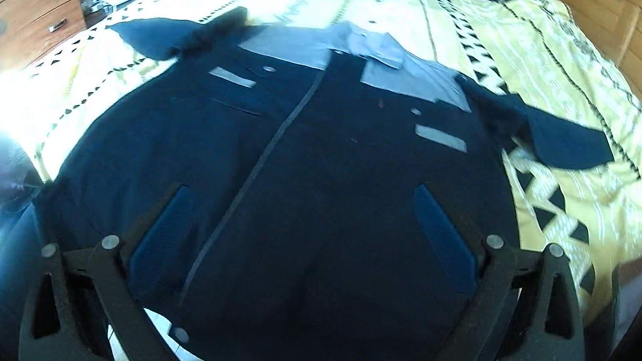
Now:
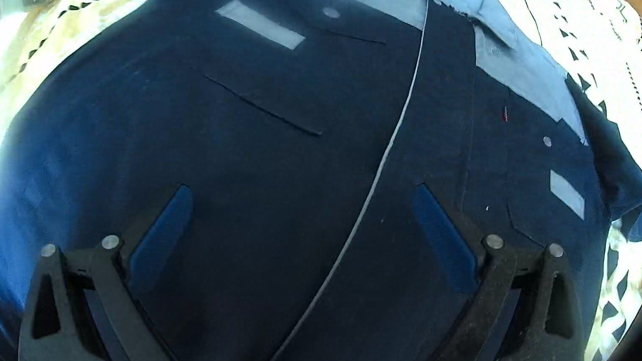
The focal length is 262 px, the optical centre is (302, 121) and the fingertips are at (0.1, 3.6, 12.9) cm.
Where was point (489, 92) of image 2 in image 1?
[369, 94]
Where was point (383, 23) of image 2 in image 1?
[299, 70]
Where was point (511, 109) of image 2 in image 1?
[388, 101]
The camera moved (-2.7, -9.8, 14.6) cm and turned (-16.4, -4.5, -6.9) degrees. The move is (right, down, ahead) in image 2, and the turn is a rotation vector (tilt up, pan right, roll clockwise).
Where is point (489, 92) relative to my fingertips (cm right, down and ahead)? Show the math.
Match in image 1: (369, 94)
Lens distortion: too large to triangulate
Estimated depth ~ 16.6 cm
Right of the camera ~ 14.6 cm
Down from the camera ~ -2.3 cm
Offset = (right, down, depth) - fingertips = (14.6, -2.3, 16.6) - (0.1, 3.6, 12.9) = (14.5, -5.9, 3.7) cm
Between the fingers? no
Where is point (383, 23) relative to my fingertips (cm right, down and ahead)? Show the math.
Match in image 1: (299, 70)
Lens distortion: too large to triangulate
Estimated depth ~ 19.3 cm
Right of the camera ~ 6.5 cm
Down from the camera ~ -7.9 cm
Offset = (right, down, depth) - fingertips = (6.5, -7.9, 19.3) - (0.1, 3.6, 12.9) = (6.4, -11.5, 6.4) cm
Between the fingers? no
